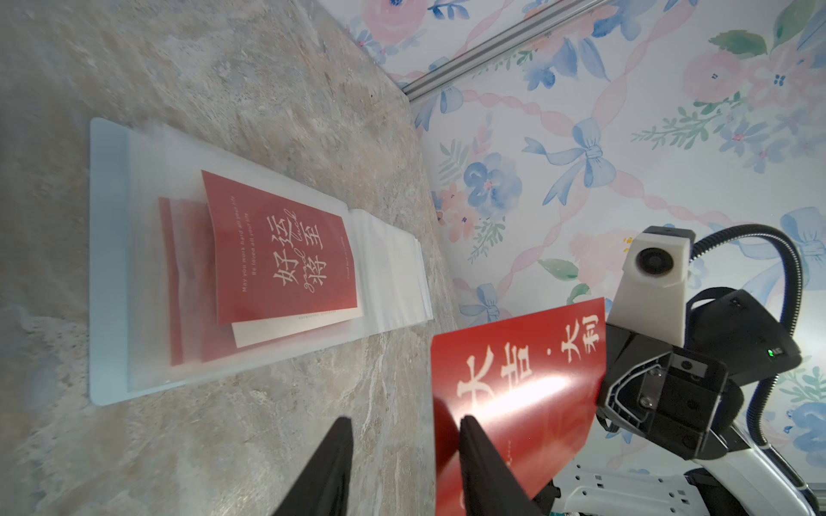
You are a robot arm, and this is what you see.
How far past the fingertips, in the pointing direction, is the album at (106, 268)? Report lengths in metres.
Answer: approximately 0.071 metres
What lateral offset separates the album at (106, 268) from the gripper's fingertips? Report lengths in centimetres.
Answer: 15.7 centimetres left
